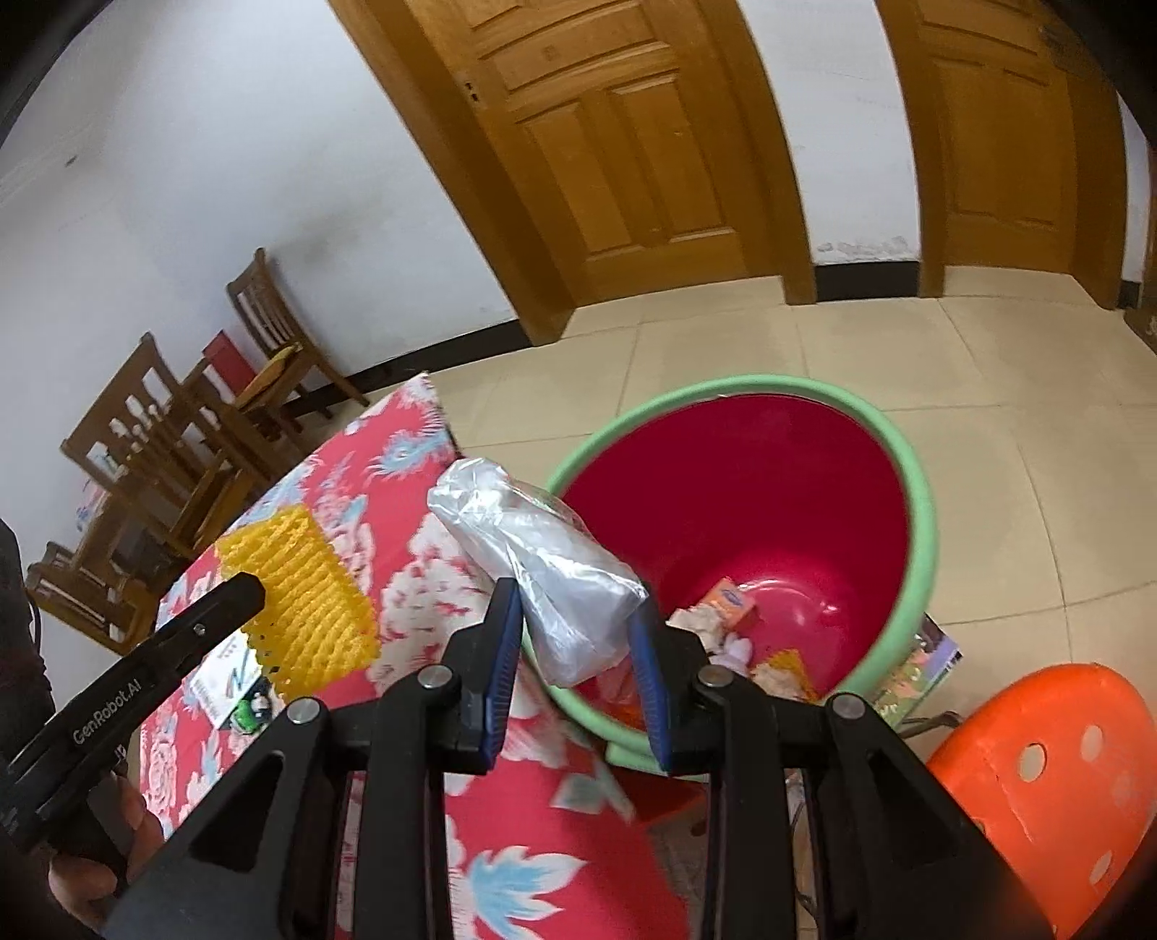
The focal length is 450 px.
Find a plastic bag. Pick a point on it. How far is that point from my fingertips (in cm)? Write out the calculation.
Where the fingertips would meet: pixel (578, 602), depth ~ 12.9 cm
Plastic bag: pixel (580, 595), depth ~ 10.9 cm
Forward = object depth - fingertip depth = 10.9 - 12.9 = -2.0 cm
Right of the fingertips ~ 0.0 cm
Down from the fingertips ~ -0.8 cm
Straight-line distance = sqrt(forward**2 + right**2 + down**2) = sqrt((-2.0)**2 + 0.0**2 + (-0.8)**2) = 2.2 cm
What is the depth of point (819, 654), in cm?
35.1
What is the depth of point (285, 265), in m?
1.441
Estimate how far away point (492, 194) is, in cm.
119.4
